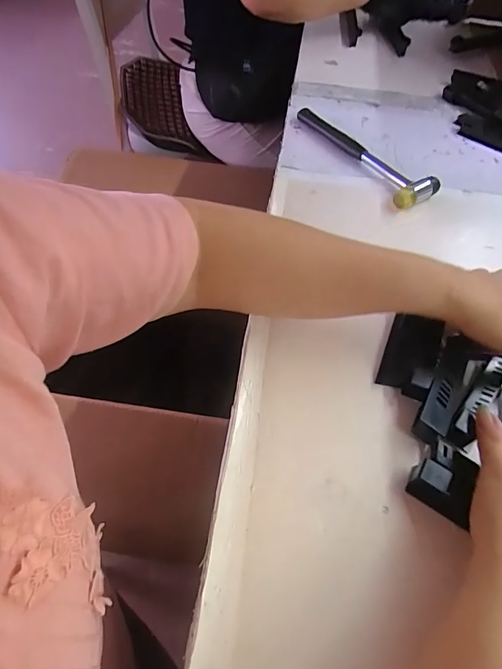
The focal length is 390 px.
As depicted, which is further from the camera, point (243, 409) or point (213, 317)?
point (213, 317)

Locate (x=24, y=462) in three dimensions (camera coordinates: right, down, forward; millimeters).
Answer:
(-109, 62, 191)

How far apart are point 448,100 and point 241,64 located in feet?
1.365

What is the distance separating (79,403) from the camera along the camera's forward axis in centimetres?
59.9

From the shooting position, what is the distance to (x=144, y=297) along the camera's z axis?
25.7cm

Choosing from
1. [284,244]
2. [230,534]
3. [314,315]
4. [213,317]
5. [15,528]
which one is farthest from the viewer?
[213,317]

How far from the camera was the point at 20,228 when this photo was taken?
188 mm

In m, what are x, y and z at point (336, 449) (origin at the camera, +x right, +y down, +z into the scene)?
(0.066, 0.089, 0.307)

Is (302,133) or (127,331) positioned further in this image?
(302,133)

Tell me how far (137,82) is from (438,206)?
97.5 cm

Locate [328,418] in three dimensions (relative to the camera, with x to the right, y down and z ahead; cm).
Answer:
(6.3, 6.8, 32.0)

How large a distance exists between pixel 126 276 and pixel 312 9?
769mm

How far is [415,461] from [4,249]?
303 millimetres

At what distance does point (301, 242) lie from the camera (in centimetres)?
31.1

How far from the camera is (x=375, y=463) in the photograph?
303 millimetres

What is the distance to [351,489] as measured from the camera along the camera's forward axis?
291 mm

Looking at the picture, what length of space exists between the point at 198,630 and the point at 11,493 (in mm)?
143

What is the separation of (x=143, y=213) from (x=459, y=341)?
0.296 m

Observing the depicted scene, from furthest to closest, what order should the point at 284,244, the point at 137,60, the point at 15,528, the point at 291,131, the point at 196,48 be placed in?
the point at 137,60, the point at 196,48, the point at 291,131, the point at 284,244, the point at 15,528

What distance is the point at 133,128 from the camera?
3.105ft

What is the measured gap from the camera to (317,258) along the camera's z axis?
317mm

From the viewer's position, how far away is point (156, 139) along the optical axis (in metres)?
0.936
